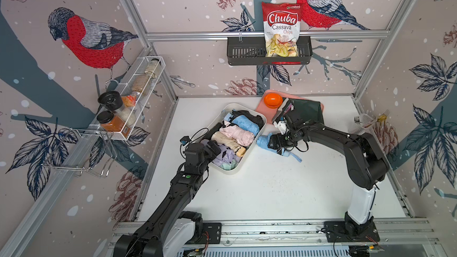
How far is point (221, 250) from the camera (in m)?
0.722
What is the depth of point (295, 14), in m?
0.837
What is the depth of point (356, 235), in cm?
67.8
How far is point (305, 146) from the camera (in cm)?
80.6
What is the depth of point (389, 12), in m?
0.888
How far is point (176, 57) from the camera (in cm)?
108.4
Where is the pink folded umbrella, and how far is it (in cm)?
(244, 138), 90.2 cm
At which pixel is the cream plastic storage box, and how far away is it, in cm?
(231, 106), 108.3 cm
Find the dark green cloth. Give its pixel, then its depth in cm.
(310, 112), 113.3 cm
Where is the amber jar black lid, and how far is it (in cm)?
(108, 122), 60.3 cm
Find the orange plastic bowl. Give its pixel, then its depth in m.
(271, 100), 1.151 m
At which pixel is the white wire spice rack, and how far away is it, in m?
(117, 118), 0.637 m
